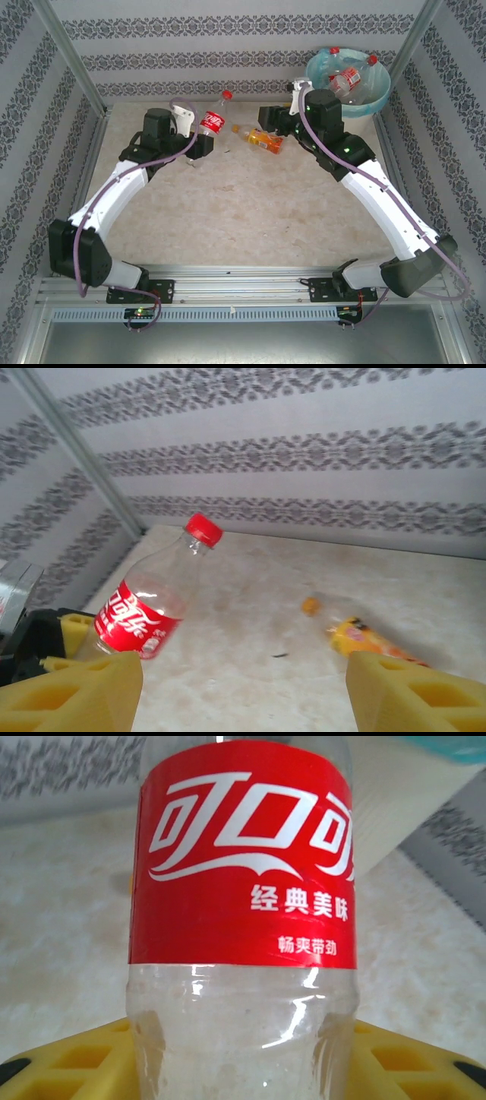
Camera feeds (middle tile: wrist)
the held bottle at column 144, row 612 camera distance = 24 cm.
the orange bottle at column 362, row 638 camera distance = 41 cm.
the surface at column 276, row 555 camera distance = 65 cm.
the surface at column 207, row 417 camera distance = 54 cm.
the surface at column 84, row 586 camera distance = 80 cm.
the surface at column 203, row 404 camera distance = 52 cm.
